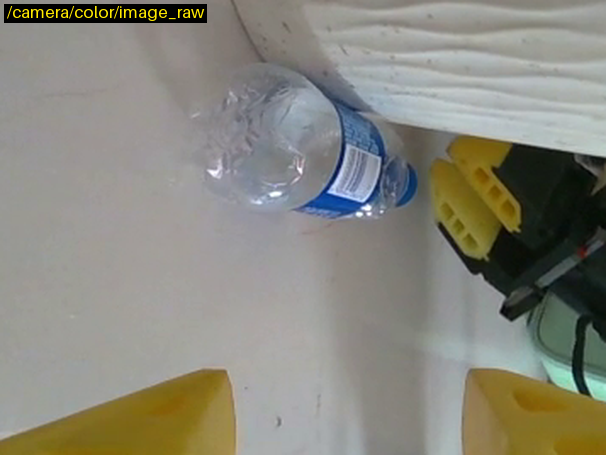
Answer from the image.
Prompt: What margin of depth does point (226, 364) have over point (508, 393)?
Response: About 26.5 cm.

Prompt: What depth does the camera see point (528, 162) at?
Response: About 34.6 cm.

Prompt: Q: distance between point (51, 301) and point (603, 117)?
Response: About 21.8 cm.

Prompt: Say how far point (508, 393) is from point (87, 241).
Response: About 22.1 cm.

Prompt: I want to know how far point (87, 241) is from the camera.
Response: About 27.3 cm.

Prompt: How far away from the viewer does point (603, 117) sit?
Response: About 23.2 cm.

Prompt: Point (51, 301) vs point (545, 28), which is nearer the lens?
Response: Point (545, 28).

